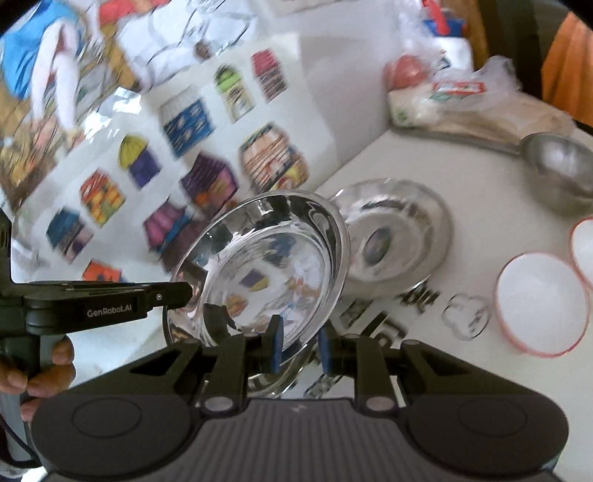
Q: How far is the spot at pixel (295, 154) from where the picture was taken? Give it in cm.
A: 33.9 cm
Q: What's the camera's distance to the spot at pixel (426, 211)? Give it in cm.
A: 26.3 cm
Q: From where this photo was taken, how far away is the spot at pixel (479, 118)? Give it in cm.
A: 28.5 cm
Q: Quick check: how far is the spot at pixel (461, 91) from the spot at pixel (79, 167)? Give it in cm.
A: 48.4 cm
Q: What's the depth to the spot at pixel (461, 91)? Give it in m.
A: 0.292 m
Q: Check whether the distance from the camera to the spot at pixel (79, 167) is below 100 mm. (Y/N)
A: N
